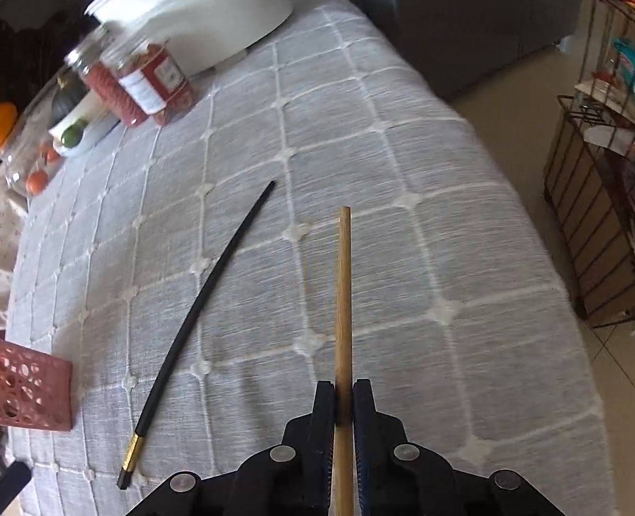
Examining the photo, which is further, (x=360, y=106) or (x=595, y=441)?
(x=360, y=106)

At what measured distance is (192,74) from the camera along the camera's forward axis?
0.320 meters

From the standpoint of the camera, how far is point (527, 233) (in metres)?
0.156

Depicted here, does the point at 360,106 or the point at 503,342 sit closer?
the point at 503,342

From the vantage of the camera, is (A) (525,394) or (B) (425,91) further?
(B) (425,91)

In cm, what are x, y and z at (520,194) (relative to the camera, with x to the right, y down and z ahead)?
(34.3, -12.3, 47.7)

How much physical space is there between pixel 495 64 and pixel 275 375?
76.4 cm

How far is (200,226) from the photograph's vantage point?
22.9 cm

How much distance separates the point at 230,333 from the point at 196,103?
264mm

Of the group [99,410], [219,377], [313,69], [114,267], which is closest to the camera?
[219,377]

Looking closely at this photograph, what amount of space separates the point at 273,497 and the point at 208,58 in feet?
1.307

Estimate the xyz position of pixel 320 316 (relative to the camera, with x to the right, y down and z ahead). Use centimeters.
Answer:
(0.1, 3.1, 17.1)

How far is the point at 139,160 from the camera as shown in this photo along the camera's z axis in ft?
0.994

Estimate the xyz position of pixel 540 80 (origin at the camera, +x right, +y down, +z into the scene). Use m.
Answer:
(0.524, -0.470, 0.577)

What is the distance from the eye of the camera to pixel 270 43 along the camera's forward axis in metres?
0.323

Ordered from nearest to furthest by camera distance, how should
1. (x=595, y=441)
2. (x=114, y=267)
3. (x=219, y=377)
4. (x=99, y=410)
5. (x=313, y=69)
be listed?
1. (x=595, y=441)
2. (x=219, y=377)
3. (x=99, y=410)
4. (x=114, y=267)
5. (x=313, y=69)

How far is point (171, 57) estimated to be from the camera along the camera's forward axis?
0.873 ft

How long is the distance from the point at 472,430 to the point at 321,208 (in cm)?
15.1

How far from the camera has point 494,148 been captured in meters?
0.524

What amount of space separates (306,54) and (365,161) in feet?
0.578

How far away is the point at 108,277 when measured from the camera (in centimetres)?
24.6

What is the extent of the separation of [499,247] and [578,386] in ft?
0.281

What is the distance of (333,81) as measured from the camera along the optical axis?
25.4 cm
